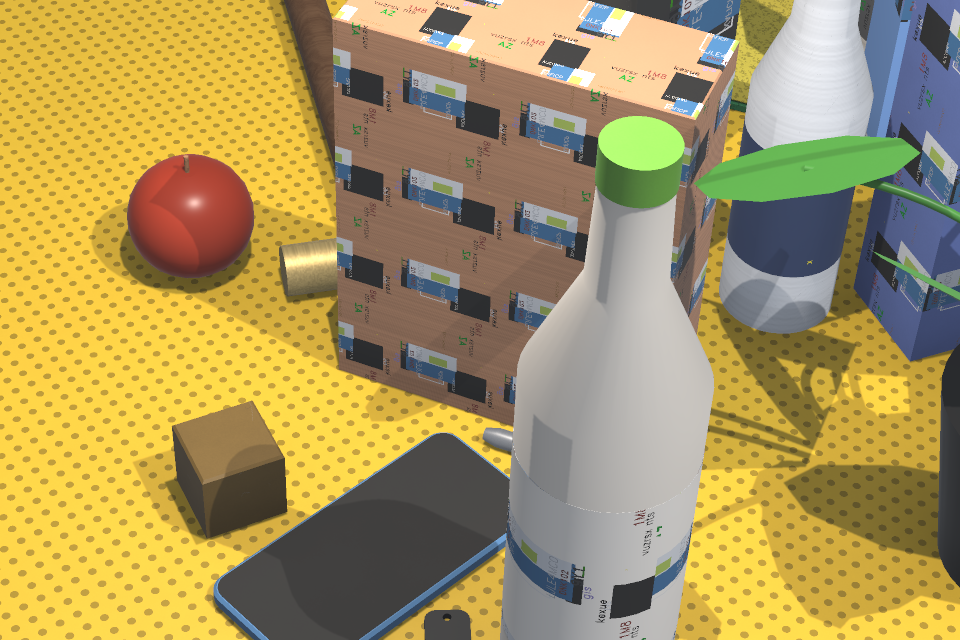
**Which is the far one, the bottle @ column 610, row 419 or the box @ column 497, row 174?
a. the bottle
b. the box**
b

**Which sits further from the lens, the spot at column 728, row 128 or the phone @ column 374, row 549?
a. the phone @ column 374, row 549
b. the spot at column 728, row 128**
b

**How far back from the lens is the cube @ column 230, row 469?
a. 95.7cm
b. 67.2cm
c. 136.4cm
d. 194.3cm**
a

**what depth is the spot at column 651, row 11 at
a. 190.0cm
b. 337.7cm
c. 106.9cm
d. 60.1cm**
c

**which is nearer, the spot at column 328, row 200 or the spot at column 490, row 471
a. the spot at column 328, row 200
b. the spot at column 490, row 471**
b

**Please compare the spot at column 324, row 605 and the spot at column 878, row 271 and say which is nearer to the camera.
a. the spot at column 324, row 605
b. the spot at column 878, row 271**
a

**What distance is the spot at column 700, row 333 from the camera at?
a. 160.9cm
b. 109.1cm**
b

